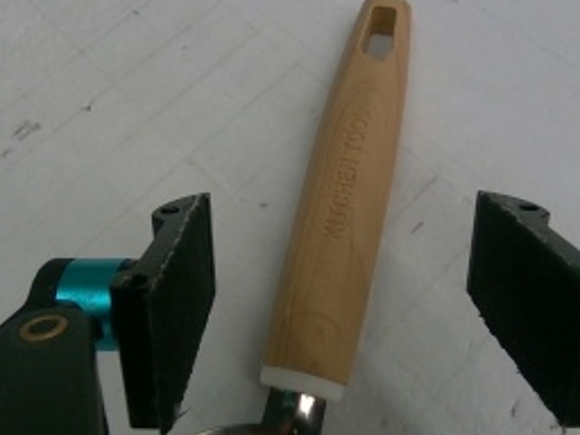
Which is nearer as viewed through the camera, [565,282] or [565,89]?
[565,282]

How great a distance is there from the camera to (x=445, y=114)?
0.492 ft

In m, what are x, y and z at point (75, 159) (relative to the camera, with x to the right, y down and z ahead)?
(-0.066, -0.018, 0.153)

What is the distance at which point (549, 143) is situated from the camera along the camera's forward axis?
0.475 feet

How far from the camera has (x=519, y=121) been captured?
148 mm

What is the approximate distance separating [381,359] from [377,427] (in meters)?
0.016

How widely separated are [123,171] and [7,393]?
0.105 meters

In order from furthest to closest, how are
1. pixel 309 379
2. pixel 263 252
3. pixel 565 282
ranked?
pixel 263 252 > pixel 309 379 > pixel 565 282

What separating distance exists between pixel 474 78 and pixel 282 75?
0.200 ft

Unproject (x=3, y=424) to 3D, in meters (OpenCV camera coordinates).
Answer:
(-0.028, 0.020, 0.048)

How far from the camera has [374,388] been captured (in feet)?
0.409

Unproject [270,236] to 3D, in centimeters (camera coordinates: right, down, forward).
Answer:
(-0.5, 0.5, 14.0)

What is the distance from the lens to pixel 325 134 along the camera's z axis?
5.31 inches

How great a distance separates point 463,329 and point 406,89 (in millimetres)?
71

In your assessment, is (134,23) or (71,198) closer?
(71,198)

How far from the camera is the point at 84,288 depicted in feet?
0.246

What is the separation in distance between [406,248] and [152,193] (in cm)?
7.5

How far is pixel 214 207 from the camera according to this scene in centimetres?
14.4

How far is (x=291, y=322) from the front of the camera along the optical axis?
114mm

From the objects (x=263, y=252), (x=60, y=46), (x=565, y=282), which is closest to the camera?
(x=565, y=282)

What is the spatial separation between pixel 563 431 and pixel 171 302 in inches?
4.02

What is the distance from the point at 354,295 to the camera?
0.385ft

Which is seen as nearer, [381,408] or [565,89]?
[381,408]
